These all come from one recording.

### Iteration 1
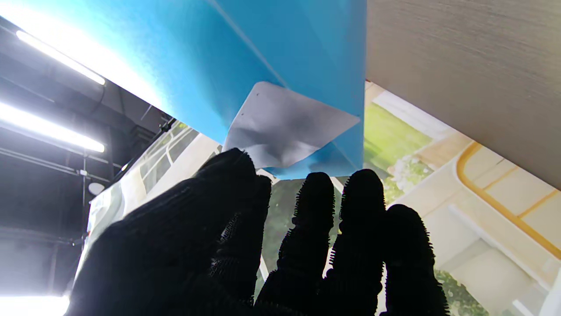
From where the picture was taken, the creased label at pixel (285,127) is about 10.9 cm away.

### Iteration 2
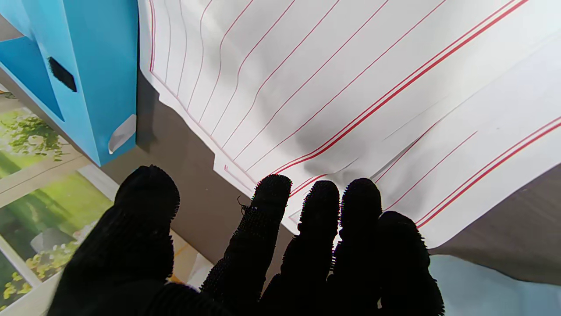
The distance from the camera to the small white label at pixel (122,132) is 29.7 cm.

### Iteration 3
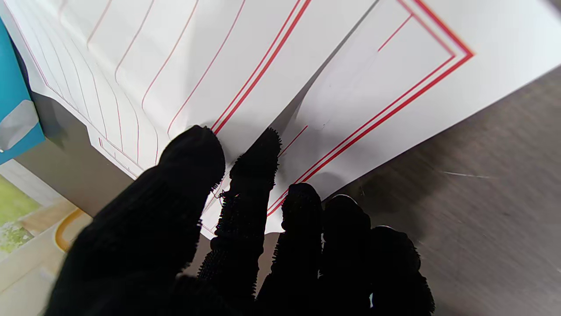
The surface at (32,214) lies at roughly 42.4 cm from the camera.
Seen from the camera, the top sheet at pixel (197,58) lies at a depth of 10.4 cm.
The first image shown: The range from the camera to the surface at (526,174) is 32.6 cm.
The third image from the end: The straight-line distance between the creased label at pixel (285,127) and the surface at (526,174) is 40.9 cm.
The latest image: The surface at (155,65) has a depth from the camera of 11.8 cm.
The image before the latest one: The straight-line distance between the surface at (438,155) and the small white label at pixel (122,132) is 32.6 cm.
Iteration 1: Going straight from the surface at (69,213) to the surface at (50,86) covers 162.7 cm.
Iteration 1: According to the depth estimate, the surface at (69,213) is 268.8 cm from the camera.
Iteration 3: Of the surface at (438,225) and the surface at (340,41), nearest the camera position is the surface at (340,41).
